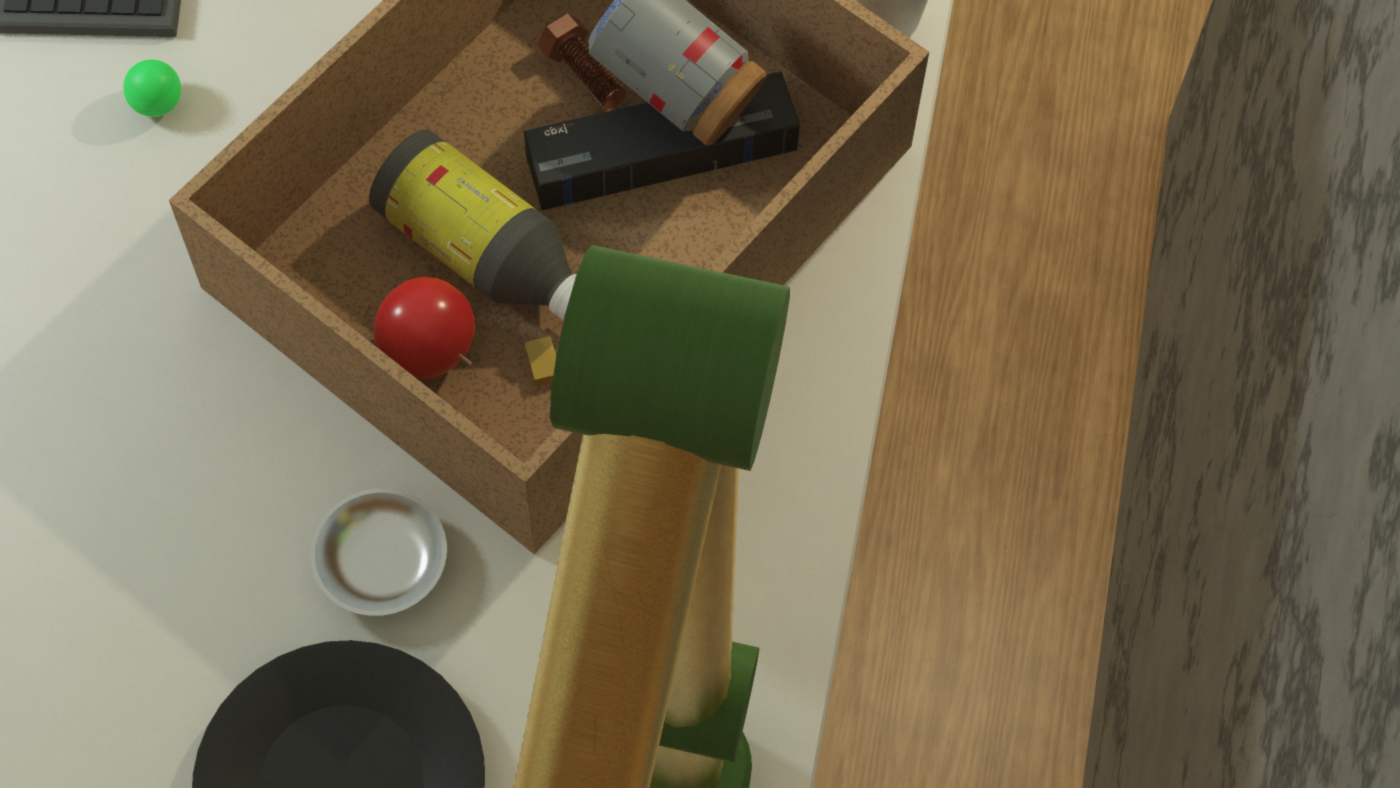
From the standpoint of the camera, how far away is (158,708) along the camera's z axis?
149.1cm

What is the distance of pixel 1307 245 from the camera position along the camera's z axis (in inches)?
67.66

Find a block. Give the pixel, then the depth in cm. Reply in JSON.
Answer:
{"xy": [541, 360], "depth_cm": 158.2}

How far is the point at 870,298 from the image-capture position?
162.2cm

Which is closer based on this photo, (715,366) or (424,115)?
(715,366)

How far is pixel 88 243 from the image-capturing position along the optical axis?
5.343 ft

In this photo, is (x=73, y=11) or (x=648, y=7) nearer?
(x=648, y=7)

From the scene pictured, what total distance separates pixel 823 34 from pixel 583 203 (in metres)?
0.201

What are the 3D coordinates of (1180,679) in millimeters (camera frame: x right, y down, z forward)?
(390, 231, 1935)

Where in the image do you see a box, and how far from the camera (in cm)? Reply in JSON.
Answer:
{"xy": [651, 147], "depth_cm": 162.4}

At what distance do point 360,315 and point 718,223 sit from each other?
0.827 feet

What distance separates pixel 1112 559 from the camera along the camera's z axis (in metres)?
2.544

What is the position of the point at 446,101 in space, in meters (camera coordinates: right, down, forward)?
(-0.178, -0.206, 1.678)

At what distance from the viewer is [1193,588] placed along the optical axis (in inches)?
76.93

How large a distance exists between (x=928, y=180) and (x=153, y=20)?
1.238m

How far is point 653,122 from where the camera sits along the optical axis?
1632mm

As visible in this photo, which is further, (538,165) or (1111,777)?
(1111,777)

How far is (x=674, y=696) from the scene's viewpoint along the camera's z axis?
48.07 inches

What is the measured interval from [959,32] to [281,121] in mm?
1431
